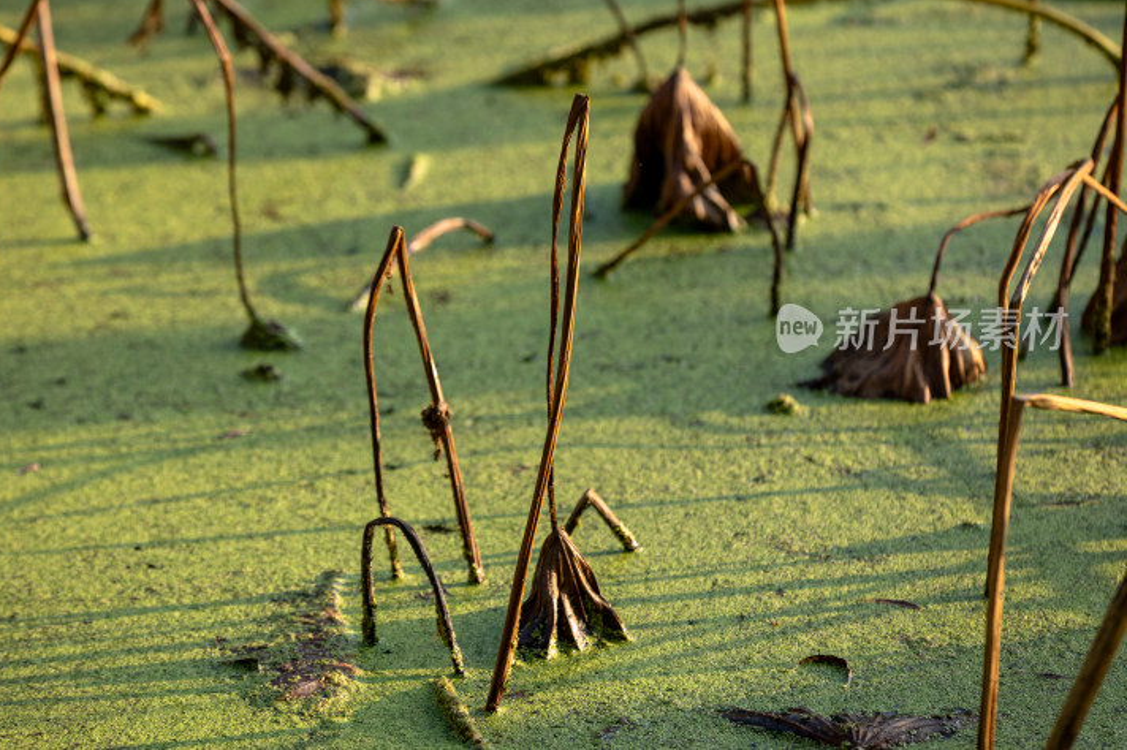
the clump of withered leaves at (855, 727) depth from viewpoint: 6 feet.
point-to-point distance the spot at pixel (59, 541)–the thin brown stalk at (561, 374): 2 feet.
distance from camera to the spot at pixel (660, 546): 7 feet.
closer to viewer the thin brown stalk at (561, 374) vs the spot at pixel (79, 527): The thin brown stalk at (561, 374).
